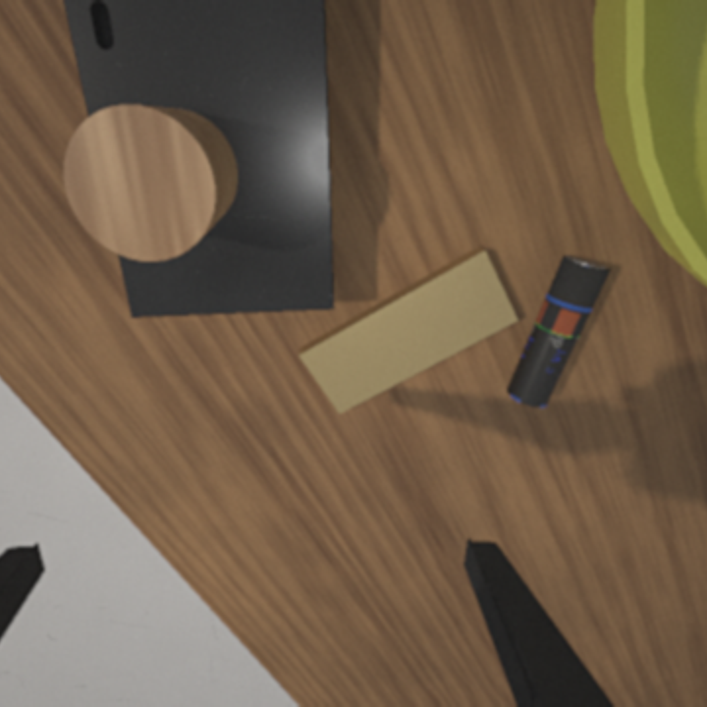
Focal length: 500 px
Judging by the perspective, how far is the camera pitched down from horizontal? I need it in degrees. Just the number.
65
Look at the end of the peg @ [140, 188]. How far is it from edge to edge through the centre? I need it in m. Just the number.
0.03
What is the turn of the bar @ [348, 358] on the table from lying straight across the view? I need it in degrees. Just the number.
30
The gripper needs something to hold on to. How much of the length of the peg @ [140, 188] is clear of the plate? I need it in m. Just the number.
0.03
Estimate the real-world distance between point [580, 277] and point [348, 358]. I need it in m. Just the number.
0.08
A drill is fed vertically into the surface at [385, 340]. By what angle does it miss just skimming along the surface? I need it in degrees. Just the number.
90
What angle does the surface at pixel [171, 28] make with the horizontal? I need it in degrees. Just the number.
0
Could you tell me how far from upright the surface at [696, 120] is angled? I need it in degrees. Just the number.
80
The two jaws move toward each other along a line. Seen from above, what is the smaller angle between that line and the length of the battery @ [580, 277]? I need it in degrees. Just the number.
78
